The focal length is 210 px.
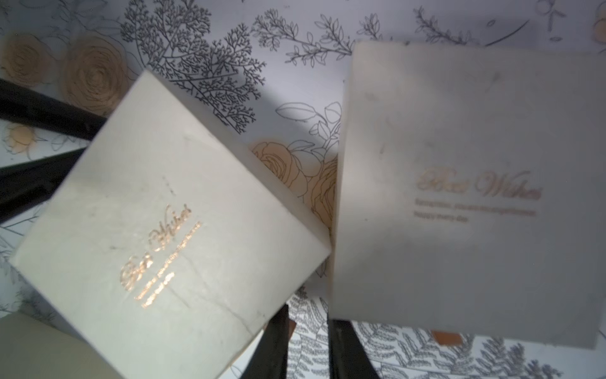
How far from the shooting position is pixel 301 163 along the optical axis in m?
0.110

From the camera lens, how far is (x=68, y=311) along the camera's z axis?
0.274ft

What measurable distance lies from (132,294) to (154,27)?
0.399ft

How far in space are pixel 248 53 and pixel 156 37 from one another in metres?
0.050

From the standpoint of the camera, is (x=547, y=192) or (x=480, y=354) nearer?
(x=547, y=192)

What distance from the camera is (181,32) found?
0.110 meters

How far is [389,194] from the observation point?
0.072m

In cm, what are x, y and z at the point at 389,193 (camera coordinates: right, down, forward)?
(2.8, 0.1, 7.2)

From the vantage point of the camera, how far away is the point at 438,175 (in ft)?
0.236

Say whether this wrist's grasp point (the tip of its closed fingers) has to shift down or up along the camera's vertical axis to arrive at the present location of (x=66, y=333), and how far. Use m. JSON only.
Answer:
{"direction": "down", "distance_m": 0.027}

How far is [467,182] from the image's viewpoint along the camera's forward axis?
2.81 inches

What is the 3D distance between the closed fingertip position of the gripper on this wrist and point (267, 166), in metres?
0.068

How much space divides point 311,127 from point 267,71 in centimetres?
3.5

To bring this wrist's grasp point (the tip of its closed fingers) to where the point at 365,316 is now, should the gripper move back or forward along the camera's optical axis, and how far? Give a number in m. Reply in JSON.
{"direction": "back", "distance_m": 0.019}

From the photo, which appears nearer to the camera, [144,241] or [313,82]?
[144,241]

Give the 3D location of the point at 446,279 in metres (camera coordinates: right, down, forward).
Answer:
(0.048, 0.028, 0.073)

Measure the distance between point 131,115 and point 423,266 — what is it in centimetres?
11.7

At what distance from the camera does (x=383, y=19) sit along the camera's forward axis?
0.103 meters

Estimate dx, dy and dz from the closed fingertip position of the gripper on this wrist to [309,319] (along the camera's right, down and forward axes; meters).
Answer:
(0.001, 0.013, 0.019)

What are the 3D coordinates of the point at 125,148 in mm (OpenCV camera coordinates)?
(-68, -15, 80)

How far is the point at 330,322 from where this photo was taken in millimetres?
81

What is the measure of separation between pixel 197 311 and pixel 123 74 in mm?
121

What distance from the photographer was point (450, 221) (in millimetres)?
71

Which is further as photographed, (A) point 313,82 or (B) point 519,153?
(A) point 313,82

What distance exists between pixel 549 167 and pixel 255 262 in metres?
0.105
